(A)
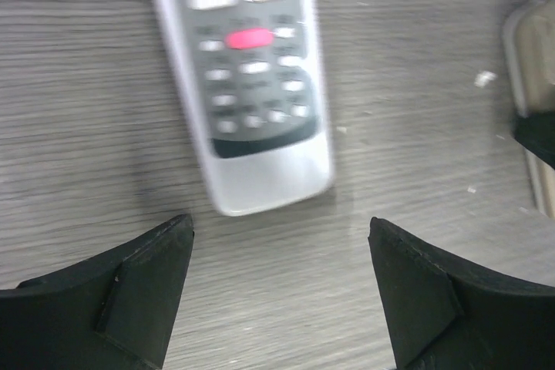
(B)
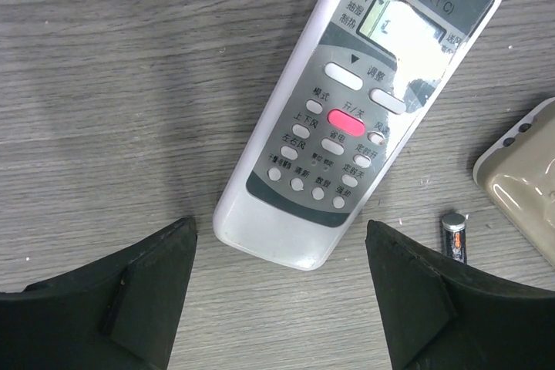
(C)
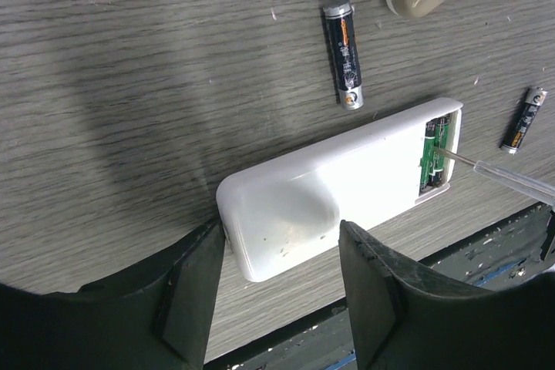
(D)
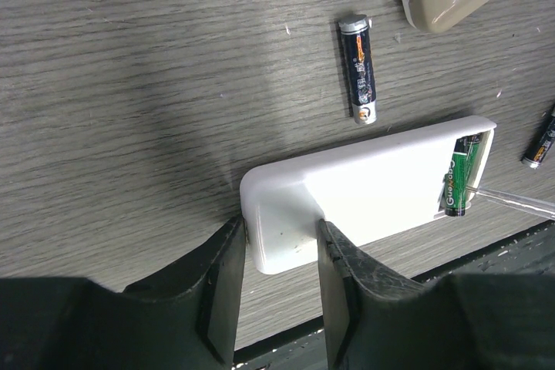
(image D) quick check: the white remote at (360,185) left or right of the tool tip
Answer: Right
